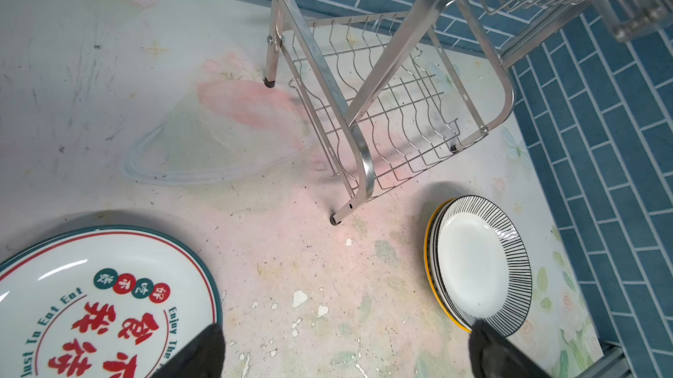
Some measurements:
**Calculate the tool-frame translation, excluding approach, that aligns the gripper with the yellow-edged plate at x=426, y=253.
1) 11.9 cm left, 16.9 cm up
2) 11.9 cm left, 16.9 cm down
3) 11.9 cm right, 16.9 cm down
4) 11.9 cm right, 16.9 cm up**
3

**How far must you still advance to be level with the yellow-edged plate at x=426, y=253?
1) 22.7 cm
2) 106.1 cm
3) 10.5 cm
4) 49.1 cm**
1

